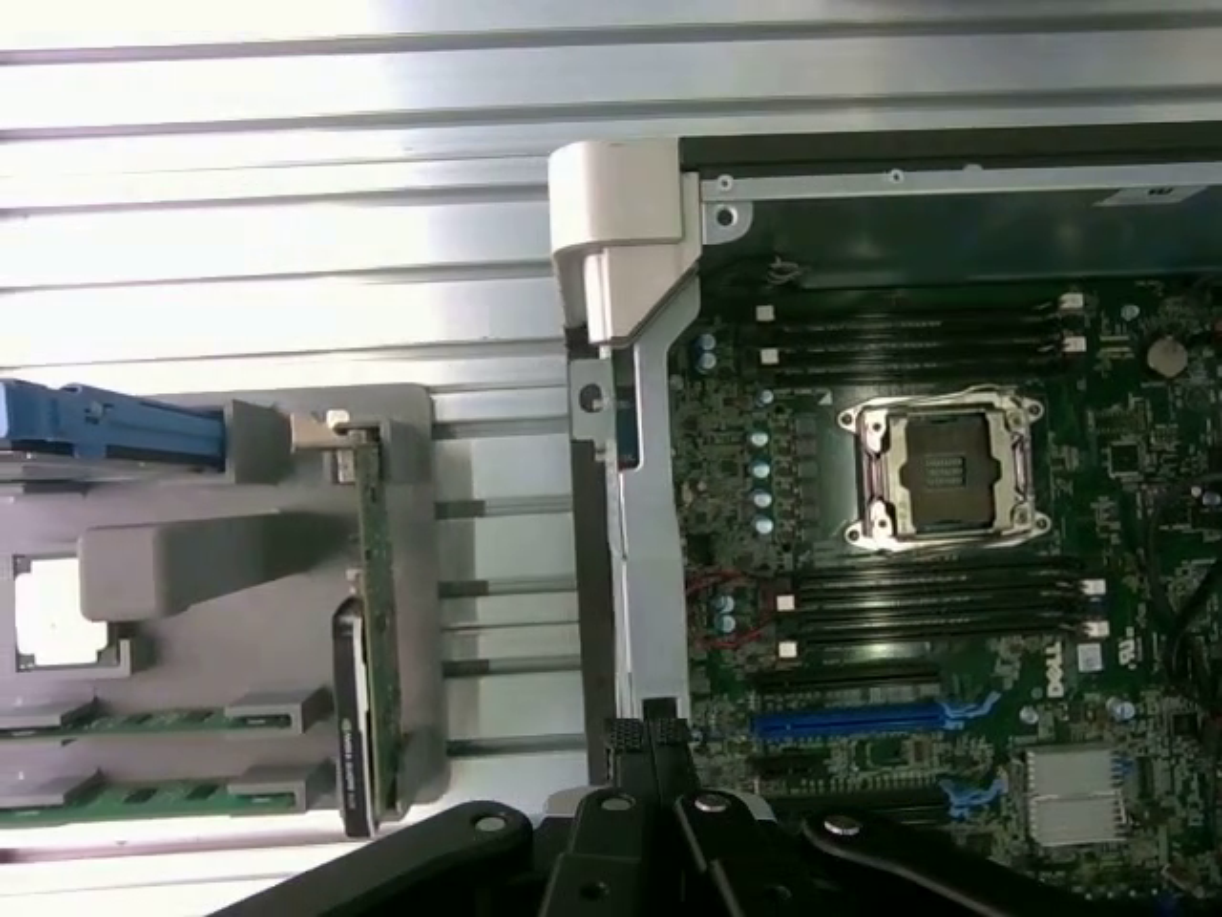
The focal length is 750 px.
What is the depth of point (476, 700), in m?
0.376
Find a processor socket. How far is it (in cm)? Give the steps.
Location: (944, 457)
Opposite edges: (862, 473), (1030, 464)
Apparent span = √((1030 - 862)² + (473 - 464)²) = 168 px
True span ≈ 8.3 cm
Distance from the camera = focal length × true span / apparent span = 750 × 8.3 / 168 = 37.1 cm
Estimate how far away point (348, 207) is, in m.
0.381
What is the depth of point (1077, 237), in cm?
30.6
